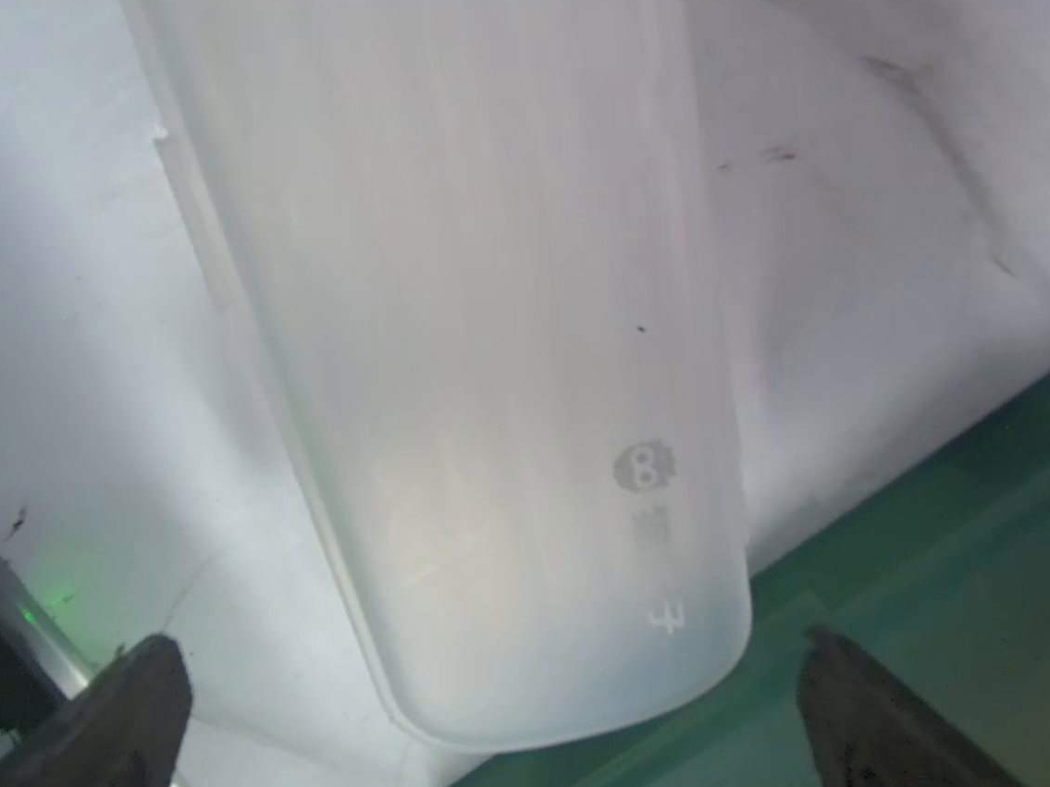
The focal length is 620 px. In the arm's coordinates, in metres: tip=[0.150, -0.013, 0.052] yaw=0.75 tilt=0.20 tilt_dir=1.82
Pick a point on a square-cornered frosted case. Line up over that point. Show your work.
Square-cornered frosted case: pixel (515, 417)
Spot straight below the gripper: (496, 579)
Error right in the image: about 0.004 m
Error up in the image: about 0.029 m
Image right, in the arm's axes = (cos(yaw), sin(yaw)) = (cos(0.75), sin(0.75)) = (0.732, 0.682)
Image up, in the arm's axes = (-sin(yaw), cos(yaw)) = (-0.682, 0.732)
Move = error right * image right + error up * image up = 0.004 * (0.732, 0.682) + 0.029 * (-0.682, 0.732) = (-0.017, 0.024) m
Target = tip + move = (0.150, -0.013) + (-0.017, 0.024) = (0.133, 0.011) m
Distance to move = sqrt((-0.017)^2 + 0.024^2) = 0.029 m
Lined up before moving (within 0.02 m)? 0.029 >= 0.02, so no
